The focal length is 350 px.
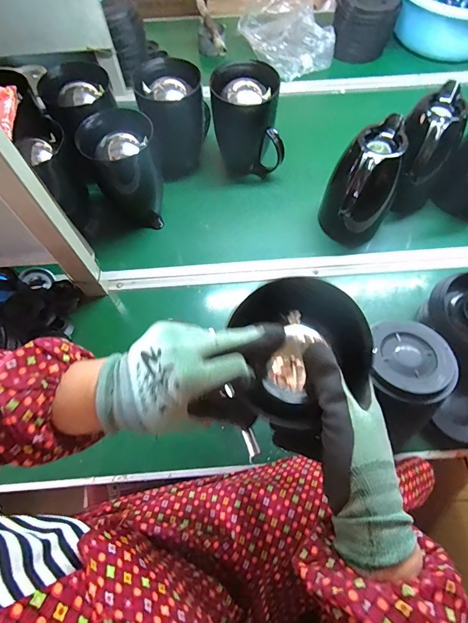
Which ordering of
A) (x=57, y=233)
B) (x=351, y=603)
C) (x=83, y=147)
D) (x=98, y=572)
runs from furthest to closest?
(x=83, y=147), (x=57, y=233), (x=98, y=572), (x=351, y=603)

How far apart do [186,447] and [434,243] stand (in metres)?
0.649

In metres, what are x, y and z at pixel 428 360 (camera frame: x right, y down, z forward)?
(0.248, 0.062, 0.445)

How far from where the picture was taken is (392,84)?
0.950 meters

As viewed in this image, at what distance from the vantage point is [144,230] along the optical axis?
29.38 inches

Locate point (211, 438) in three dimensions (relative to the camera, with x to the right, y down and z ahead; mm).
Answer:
(-36, 201, 551)

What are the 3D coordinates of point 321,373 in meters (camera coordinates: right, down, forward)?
(0.072, 0.051, 0.287)

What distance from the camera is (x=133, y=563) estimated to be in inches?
10.48

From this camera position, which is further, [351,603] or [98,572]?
[98,572]

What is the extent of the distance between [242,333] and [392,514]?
16.7 centimetres

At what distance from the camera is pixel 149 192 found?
71.4 centimetres

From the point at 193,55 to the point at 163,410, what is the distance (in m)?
1.175

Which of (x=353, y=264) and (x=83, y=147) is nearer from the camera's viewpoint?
(x=83, y=147)

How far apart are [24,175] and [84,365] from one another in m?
0.278

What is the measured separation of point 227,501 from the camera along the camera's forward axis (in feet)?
1.368

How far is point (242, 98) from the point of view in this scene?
661 millimetres

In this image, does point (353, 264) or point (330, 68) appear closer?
point (353, 264)

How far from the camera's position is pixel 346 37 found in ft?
3.112

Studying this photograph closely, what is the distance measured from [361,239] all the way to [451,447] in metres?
0.402

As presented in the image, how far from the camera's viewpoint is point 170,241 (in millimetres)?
749

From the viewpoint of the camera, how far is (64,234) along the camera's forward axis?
21.07 inches

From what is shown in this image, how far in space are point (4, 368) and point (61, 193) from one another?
53.7 cm

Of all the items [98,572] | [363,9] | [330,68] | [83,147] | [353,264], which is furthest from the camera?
[330,68]
